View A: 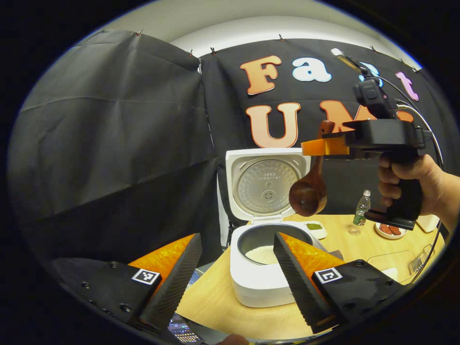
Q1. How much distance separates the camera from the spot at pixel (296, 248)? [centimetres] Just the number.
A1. 10.3

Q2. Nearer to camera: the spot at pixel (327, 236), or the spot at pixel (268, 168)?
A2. spot at pixel (268, 168)

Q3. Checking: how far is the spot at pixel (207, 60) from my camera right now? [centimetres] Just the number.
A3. 91.6

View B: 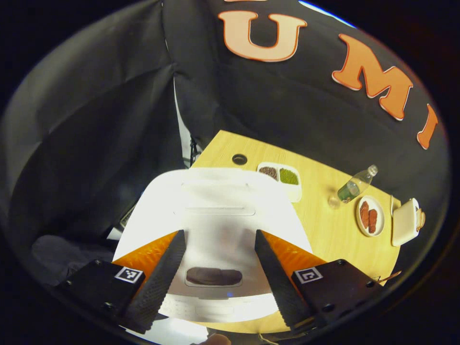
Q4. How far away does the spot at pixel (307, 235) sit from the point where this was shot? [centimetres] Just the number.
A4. 39.9

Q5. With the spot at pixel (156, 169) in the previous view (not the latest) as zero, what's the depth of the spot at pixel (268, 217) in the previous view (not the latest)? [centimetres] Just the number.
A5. -18.4

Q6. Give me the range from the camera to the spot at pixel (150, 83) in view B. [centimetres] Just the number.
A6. 51.8

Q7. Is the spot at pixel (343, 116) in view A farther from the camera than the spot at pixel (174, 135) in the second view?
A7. no

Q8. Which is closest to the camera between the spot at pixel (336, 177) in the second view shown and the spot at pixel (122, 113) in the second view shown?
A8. spot at pixel (122, 113) in the second view shown

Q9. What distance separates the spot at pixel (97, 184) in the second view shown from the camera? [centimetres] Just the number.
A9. 47.2

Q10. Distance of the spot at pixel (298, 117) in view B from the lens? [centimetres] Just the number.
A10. 54.3

